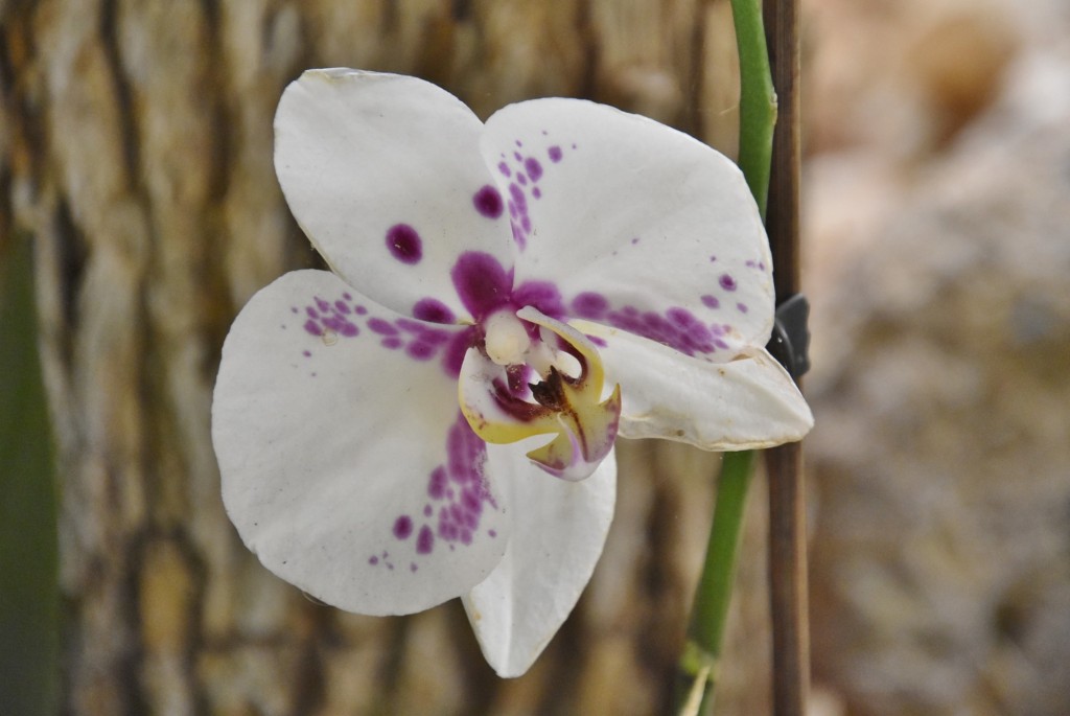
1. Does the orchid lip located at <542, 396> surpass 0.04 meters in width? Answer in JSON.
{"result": false}
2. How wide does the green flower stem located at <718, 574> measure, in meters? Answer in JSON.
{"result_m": 0.005}
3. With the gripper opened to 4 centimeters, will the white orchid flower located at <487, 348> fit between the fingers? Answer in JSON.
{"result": false}
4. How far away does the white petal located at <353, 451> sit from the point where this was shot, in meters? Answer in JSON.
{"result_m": 0.228}
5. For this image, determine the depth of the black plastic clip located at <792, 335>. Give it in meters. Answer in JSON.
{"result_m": 0.250}
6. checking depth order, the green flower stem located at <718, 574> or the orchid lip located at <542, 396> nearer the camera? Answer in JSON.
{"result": "orchid lip"}
